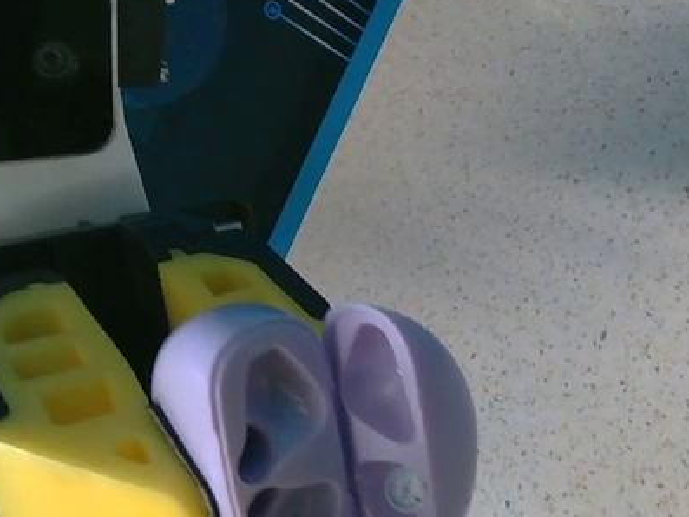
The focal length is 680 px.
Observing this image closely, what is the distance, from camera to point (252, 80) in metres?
0.72

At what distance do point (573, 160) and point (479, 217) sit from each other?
0.259 feet

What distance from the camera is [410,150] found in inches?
22.53

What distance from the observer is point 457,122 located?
1.746 ft

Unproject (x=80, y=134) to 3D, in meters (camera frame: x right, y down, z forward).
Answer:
(-0.058, -0.027, 0.159)

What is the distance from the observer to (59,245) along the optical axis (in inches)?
6.40

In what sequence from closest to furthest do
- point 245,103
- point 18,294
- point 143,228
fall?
point 18,294
point 143,228
point 245,103

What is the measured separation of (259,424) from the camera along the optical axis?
10.3cm

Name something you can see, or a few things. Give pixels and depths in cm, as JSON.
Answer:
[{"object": "lavender case", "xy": [321, 453], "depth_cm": 10.4}]

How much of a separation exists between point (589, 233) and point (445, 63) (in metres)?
0.26

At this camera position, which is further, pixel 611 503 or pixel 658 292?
pixel 658 292

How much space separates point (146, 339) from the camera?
174 mm

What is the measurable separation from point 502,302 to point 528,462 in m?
0.10

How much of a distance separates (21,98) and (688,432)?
0.928ft

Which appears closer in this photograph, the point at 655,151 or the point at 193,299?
the point at 193,299

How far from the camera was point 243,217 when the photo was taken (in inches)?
7.40

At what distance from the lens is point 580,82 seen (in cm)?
43.5

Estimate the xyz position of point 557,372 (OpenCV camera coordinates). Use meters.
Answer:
(0.117, 0.062, 0.360)
